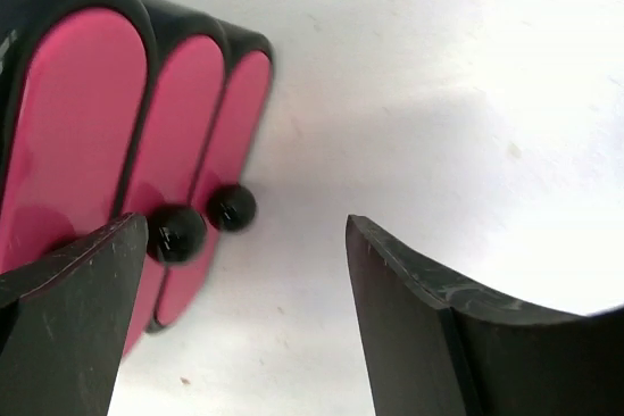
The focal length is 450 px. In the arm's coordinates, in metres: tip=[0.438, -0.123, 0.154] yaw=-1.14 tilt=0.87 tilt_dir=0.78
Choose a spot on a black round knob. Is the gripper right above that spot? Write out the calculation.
Black round knob: pixel (231, 205)
Spot straight below the gripper: (336, 185)
Error right in the image: about -0.052 m
Error up in the image: about -0.009 m
Image right, in the arm's axes = (cos(yaw), sin(yaw)) = (cos(-1.14), sin(-1.14)) = (0.418, -0.909)
Image up, in the arm's axes = (-sin(yaw), cos(yaw)) = (0.909, 0.418)
Move = error right * image right + error up * image up = -0.052 * (0.418, -0.909) + (-0.009) * (0.909, 0.418) = (-0.030, 0.044) m
New position = tip + move = (0.438, -0.123) + (-0.030, 0.044) = (0.408, -0.079) m
Distance to move = sqrt((-0.030)^2 + 0.044^2) = 0.053 m
Lined up (within 0.02 m)? 0.053 >= 0.02, so no
